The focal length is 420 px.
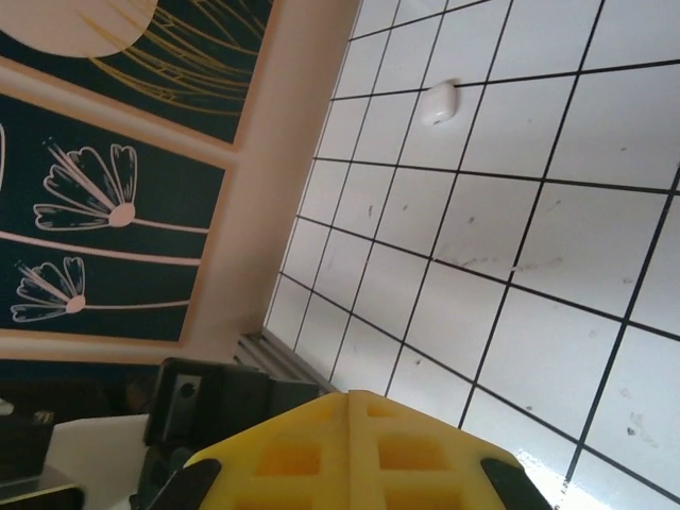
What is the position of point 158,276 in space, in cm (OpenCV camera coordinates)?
(-29.4, 2.8, 68.0)

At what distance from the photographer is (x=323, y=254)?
630 millimetres

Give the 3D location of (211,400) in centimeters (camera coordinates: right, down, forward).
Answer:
(-5.2, 5.7, 17.0)

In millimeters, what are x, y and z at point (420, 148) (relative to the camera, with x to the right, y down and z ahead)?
(99, -136, 513)

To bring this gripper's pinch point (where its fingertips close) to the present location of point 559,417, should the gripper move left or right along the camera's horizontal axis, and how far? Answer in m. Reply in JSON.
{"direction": "right", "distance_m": 0.174}

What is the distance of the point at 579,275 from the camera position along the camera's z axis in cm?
34.2

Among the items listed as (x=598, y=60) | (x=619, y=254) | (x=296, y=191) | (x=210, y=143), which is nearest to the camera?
(x=619, y=254)

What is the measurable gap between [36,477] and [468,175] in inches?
16.74

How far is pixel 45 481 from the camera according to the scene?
0.450 feet

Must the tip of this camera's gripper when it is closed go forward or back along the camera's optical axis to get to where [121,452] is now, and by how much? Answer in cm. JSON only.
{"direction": "forward", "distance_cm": 6.5}

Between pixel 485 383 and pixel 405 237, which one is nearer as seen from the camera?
pixel 485 383

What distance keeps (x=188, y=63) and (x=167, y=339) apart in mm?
446

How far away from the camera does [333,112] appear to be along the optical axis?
68.4 cm

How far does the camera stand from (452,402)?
413 millimetres

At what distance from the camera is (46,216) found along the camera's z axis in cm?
57.5

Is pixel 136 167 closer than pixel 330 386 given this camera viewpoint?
No

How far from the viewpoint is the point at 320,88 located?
0.763 m

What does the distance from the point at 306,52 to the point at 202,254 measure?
397 millimetres

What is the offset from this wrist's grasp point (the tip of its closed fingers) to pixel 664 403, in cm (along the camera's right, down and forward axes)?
(22.0, 6.4, 19.1)

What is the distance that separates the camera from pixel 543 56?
15.96 inches

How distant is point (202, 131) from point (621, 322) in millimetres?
614

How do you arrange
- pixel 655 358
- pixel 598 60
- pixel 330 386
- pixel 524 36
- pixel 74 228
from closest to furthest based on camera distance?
pixel 655 358 → pixel 598 60 → pixel 524 36 → pixel 330 386 → pixel 74 228

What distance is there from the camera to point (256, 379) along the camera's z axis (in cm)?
17.6

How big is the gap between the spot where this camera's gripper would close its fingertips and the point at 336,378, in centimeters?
47.6

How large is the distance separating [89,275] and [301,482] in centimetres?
67.4

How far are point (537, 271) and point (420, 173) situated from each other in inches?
7.58

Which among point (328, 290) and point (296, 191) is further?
point (296, 191)
